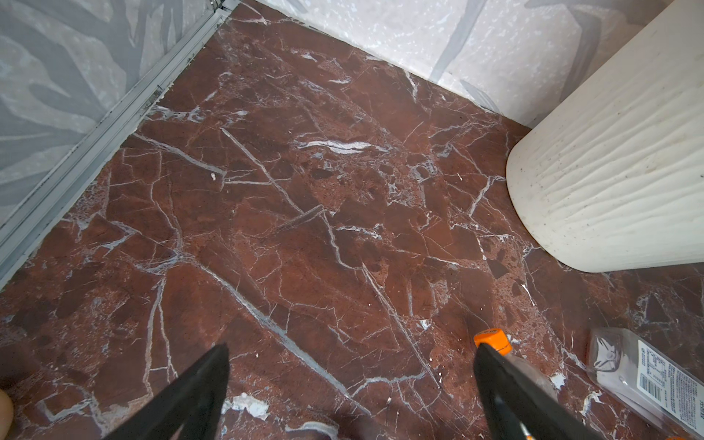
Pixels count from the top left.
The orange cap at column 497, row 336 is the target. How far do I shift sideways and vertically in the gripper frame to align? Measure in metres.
Right 0.147m and down 0.119m.
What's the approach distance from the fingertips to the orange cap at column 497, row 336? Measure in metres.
0.106m.
